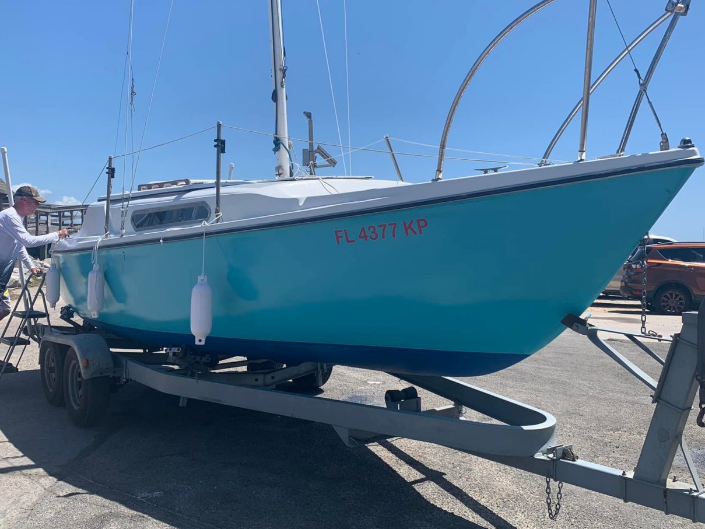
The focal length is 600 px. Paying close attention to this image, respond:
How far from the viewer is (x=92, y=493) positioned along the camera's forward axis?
3512 millimetres

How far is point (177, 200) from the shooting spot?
4930mm

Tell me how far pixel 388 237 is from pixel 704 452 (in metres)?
2.96

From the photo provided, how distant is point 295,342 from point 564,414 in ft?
9.07

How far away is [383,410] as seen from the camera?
10.9 feet

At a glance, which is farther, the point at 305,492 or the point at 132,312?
the point at 132,312

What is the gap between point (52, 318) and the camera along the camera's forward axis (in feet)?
35.2

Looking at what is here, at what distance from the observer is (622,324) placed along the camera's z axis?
1111cm

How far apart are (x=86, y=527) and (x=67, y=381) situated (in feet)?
7.27

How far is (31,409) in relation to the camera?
5408 mm

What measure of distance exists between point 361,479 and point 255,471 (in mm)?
704

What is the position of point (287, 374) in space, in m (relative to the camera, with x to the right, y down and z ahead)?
(-0.49, 0.83, 4.54)

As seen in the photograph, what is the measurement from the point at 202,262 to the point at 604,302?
1329 centimetres

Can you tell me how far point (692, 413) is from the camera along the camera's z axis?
19.1 ft

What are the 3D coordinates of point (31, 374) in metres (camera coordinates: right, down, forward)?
(-3.78, 1.29, 6.95)

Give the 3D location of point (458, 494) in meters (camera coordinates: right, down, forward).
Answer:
(0.64, 1.40, 3.71)

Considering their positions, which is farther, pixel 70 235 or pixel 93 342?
pixel 70 235

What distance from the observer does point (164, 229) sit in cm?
479

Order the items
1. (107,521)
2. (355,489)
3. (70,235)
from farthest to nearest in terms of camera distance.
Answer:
(70,235)
(355,489)
(107,521)

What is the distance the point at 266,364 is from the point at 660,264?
404 inches

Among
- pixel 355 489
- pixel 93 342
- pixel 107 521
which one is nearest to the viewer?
pixel 107 521

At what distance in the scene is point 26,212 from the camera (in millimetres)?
6063

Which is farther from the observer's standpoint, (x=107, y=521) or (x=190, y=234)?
(x=190, y=234)
